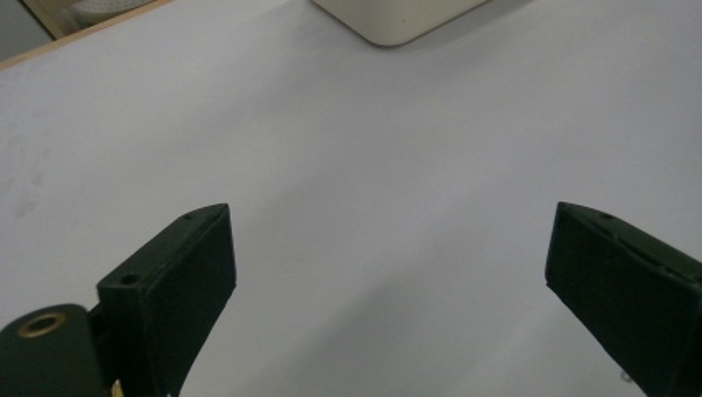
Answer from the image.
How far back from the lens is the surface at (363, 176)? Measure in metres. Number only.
0.189
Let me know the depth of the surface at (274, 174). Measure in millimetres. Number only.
197
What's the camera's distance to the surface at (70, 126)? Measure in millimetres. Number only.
244
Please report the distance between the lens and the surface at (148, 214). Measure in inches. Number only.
7.5
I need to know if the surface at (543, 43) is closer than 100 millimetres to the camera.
no
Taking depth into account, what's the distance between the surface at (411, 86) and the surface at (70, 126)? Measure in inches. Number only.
9.1
